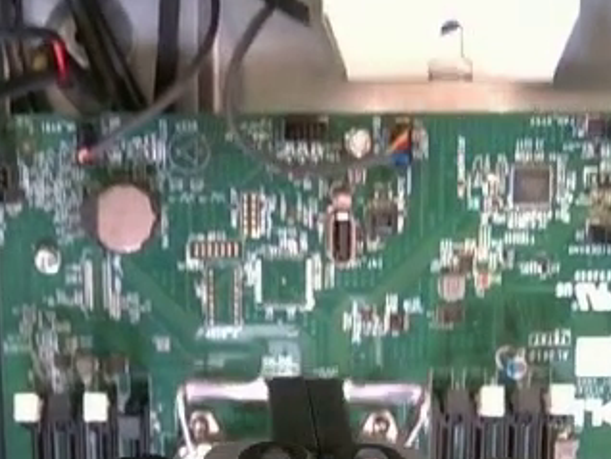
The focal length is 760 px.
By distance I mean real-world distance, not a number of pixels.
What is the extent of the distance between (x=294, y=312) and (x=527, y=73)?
114 mm

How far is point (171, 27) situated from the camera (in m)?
0.233

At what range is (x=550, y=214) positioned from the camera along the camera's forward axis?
0.764 feet

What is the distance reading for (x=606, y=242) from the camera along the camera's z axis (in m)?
0.233

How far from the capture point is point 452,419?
225 millimetres

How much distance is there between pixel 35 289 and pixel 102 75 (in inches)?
2.70

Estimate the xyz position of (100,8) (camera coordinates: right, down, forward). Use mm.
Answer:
(-64, -69, 229)

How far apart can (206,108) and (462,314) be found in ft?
0.330

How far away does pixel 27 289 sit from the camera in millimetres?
228

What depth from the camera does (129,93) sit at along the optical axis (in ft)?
0.745

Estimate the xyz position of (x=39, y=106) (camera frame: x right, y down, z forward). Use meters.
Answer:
(-0.083, -0.038, 0.228)

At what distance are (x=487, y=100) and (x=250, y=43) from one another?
0.075m

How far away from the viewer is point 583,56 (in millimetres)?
239

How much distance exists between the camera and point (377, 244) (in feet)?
0.760

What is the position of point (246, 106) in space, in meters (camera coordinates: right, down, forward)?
(-0.018, -0.038, 0.233)

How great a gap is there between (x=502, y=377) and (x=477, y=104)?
84mm

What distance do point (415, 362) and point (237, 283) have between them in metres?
0.060

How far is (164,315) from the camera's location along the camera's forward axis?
232 millimetres
